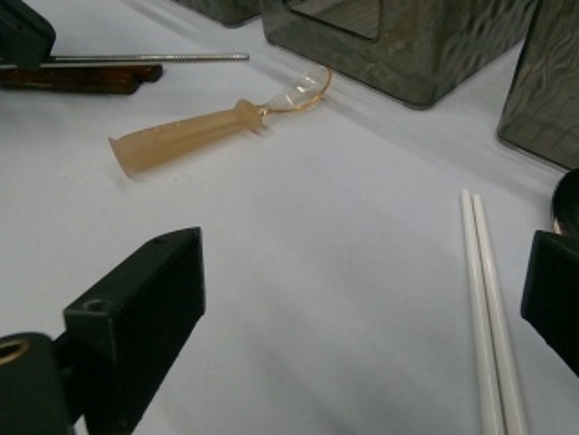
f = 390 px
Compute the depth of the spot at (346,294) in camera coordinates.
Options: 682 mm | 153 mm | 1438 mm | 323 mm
153 mm
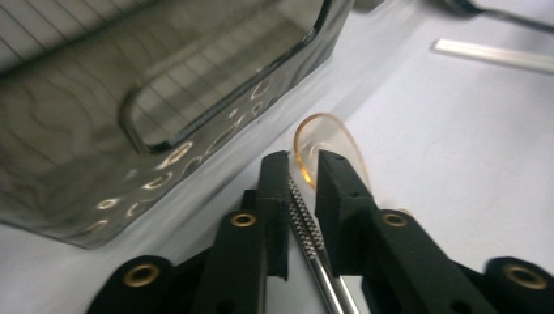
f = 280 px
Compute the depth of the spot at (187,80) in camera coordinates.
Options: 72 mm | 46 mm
72 mm
